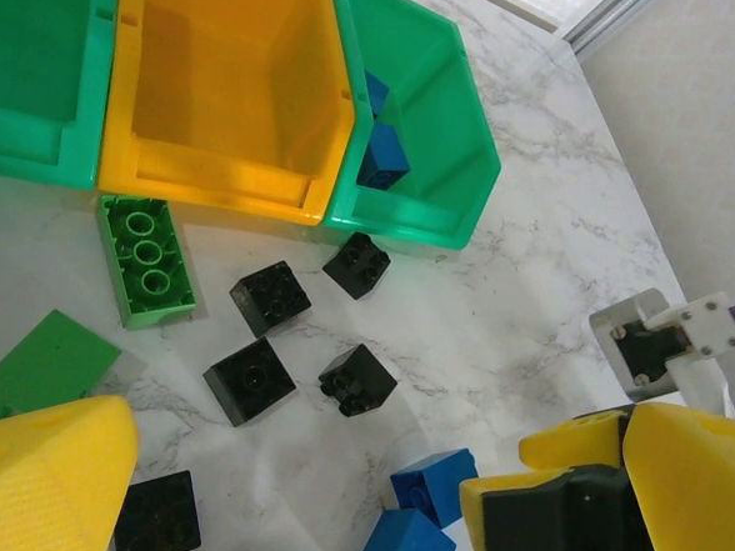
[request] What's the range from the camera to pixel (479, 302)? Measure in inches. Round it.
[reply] The depth is 15 inches.
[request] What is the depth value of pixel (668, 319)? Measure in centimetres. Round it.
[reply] I'd estimate 19 centimetres.
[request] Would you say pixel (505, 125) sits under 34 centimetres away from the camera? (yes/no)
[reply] No.
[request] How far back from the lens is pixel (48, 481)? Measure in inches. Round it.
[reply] Depth: 3 inches.
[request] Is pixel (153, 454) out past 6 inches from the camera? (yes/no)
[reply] Yes.
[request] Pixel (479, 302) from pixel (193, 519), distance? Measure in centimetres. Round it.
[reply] I get 26 centimetres.
